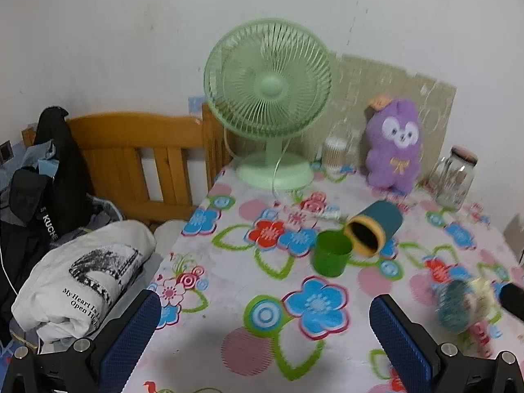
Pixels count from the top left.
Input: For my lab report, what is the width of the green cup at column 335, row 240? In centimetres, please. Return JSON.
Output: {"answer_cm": 4.8}
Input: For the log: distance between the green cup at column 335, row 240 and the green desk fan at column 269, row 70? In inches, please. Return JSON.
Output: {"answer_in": 10.7}
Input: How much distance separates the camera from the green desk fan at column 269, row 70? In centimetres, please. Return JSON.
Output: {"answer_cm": 33.3}
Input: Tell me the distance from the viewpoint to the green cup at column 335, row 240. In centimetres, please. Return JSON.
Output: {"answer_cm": 34.4}
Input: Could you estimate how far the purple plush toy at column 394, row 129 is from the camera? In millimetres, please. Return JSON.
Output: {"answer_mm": 475}
